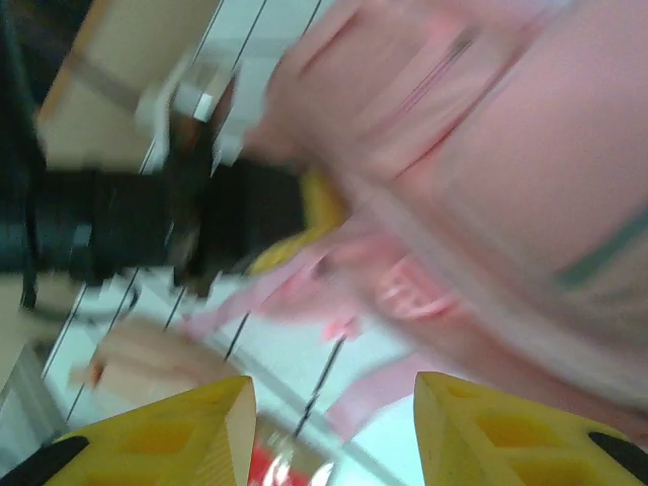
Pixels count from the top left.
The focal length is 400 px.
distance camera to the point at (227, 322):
0.37 m
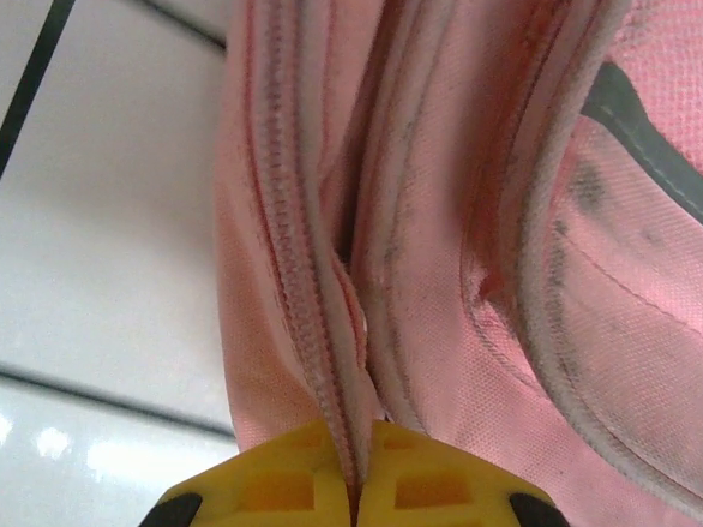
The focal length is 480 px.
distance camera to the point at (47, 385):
0.12 m
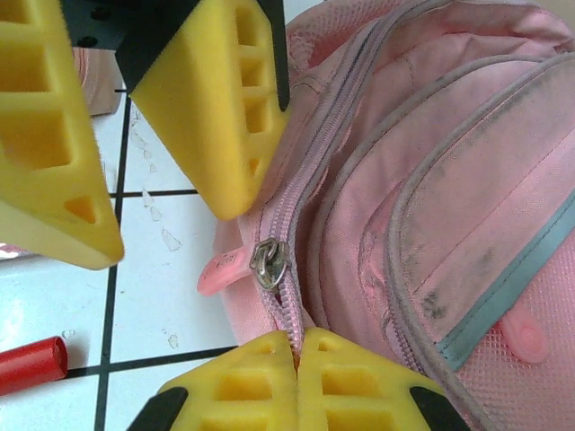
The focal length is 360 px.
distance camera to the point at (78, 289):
0.18 m
